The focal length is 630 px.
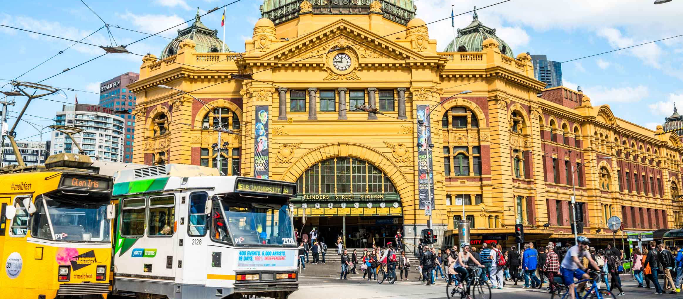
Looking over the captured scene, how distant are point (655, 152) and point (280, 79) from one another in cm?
4928

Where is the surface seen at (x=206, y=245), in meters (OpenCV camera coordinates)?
(-3.16, 2.23, 14.78)

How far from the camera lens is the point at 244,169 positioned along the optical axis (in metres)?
42.2

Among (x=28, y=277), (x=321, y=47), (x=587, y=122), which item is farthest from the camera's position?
(x=587, y=122)

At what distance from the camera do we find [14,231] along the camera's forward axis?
1418cm

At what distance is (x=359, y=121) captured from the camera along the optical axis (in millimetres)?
42359

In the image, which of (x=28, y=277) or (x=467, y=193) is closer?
(x=28, y=277)

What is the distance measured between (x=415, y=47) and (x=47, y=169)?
103 feet

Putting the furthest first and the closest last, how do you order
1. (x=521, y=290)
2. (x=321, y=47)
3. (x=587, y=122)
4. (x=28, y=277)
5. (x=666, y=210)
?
(x=666, y=210)
(x=587, y=122)
(x=321, y=47)
(x=521, y=290)
(x=28, y=277)

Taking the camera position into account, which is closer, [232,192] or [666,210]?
[232,192]

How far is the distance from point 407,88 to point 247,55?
440 inches

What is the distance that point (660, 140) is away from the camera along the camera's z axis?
72.6 m

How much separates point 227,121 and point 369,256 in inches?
751

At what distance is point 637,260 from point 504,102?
2239cm

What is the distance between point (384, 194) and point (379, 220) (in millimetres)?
2190

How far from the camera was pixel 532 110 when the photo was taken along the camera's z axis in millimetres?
49044

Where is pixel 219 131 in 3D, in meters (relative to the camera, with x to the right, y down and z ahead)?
(-6.38, -0.94, 33.08)

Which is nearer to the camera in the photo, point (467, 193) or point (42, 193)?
point (42, 193)

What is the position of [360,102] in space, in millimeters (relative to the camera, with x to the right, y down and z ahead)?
(1329, -3209, 43089)

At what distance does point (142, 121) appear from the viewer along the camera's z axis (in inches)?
1882

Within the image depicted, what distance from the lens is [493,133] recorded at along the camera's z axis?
45238 millimetres

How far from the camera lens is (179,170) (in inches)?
645

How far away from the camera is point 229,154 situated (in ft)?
144
